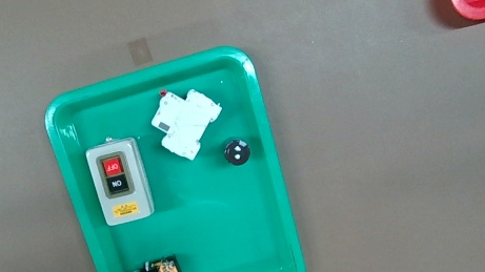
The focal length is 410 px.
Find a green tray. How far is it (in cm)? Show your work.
Position in the image: (271, 192)
Edges: (78, 220), (279, 164)
Size in the image = √((279 - 78)² + (220 - 164)²) = 209 px
Physical size ≈ 26.3 cm
Distance = focal length × physical size / size in the image = 410 × 26.3 / 209 = 51.6 cm
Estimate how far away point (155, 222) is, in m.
0.546
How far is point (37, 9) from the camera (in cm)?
49.4
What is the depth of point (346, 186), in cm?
54.2
